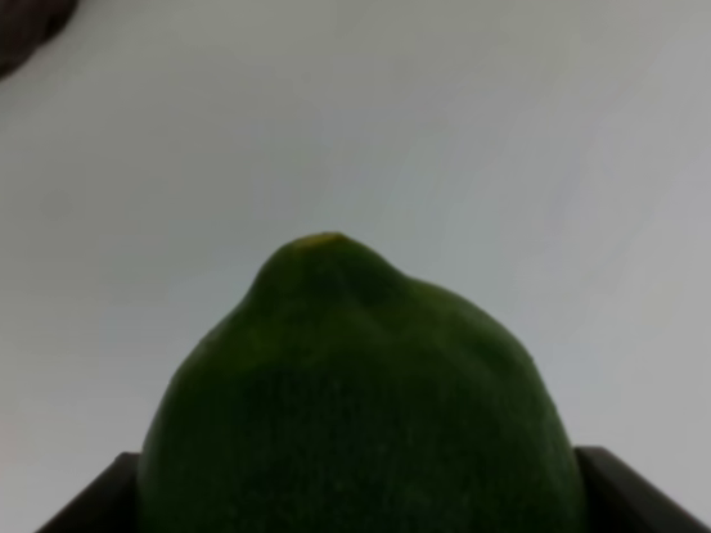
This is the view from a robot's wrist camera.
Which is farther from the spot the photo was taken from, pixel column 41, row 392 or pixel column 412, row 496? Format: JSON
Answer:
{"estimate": "pixel column 41, row 392"}
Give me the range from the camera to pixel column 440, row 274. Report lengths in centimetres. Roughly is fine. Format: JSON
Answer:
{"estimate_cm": 25}
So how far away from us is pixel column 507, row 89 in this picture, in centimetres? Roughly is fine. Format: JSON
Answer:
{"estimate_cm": 24}
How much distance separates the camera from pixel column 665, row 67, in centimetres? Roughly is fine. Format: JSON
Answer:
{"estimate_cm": 24}
